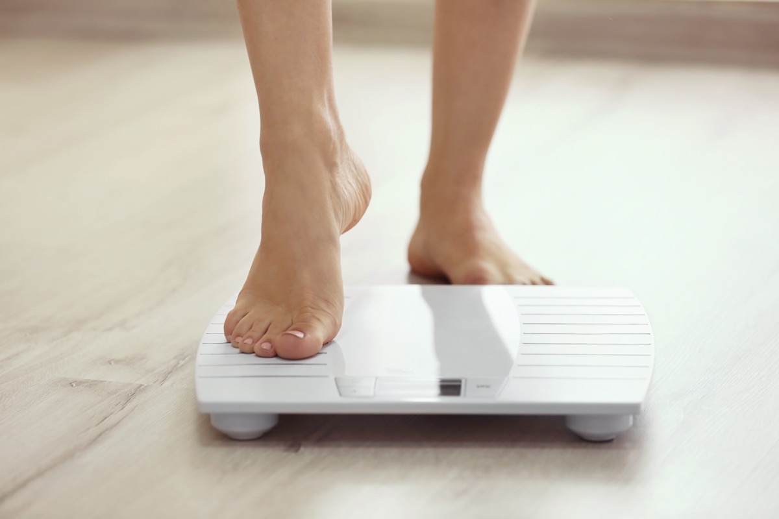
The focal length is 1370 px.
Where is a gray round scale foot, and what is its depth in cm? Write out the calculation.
Pixel: (244, 424)
Endpoints: (211, 424), (275, 424)
Apparent size = 275 - 211 = 64 px
True size ~ 4.6 cm
Distance from the camera = focal length * true size / apparent size = 1370 * 4.6 / 64 = 98.5 cm
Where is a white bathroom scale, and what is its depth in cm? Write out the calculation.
Pixel: (448, 359)
Endpoints: (195, 375), (654, 347)
Apparent size = sqrt((654 - 195)**2 + (375 - 347)**2) = 460 px
True size ~ 34.1 cm
Distance from the camera = focal length * true size / apparent size = 1370 * 34.1 / 460 = 101.6 cm
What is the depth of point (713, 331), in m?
1.18
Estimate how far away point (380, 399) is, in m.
0.97
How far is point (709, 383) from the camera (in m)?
1.09
